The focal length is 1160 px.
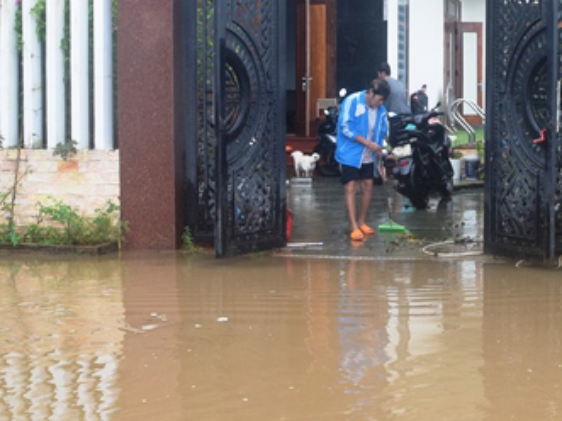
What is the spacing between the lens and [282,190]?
430 inches

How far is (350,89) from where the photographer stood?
1728cm

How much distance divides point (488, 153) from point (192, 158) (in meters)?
2.75

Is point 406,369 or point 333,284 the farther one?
point 333,284

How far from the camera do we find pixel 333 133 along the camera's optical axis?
1661cm

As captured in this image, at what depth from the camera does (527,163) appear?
388 inches

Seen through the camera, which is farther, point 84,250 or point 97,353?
point 84,250

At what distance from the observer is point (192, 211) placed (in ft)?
35.8

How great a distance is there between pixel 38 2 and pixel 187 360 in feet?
17.7

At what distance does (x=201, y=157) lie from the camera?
10898 millimetres

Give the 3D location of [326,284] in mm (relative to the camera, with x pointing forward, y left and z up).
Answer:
(9196, -365, -585)

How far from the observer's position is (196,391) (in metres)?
6.11

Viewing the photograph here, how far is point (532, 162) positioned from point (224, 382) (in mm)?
4510

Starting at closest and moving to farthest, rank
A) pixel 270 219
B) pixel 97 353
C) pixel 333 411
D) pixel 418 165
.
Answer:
pixel 333 411 < pixel 97 353 < pixel 270 219 < pixel 418 165

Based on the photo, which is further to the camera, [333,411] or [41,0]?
[41,0]

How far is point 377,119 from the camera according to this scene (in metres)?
11.6

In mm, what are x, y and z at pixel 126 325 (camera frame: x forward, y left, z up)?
(7740, 1013, -752)

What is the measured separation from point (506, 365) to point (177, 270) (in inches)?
157

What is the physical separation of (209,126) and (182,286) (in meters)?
2.16

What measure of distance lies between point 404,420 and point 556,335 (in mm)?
2098

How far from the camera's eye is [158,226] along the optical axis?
10.8 metres

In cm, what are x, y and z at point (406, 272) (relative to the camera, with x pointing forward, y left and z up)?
(968, -105, -52)

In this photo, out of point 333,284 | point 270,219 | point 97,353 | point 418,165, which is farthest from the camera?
point 418,165
